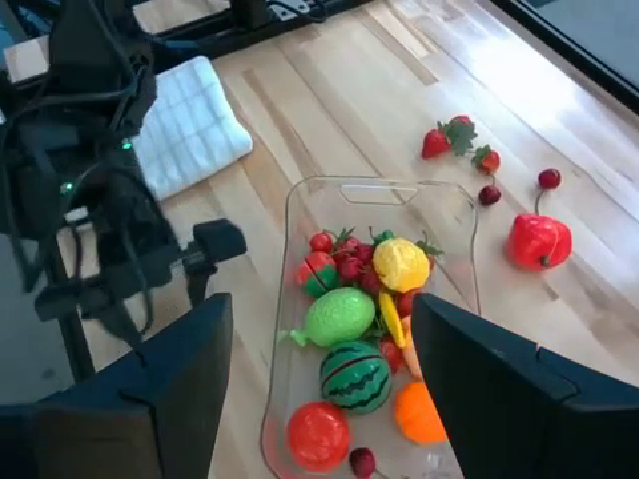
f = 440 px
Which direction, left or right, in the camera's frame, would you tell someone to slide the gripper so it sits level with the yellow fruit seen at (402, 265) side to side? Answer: right
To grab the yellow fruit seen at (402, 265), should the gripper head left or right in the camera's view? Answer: right
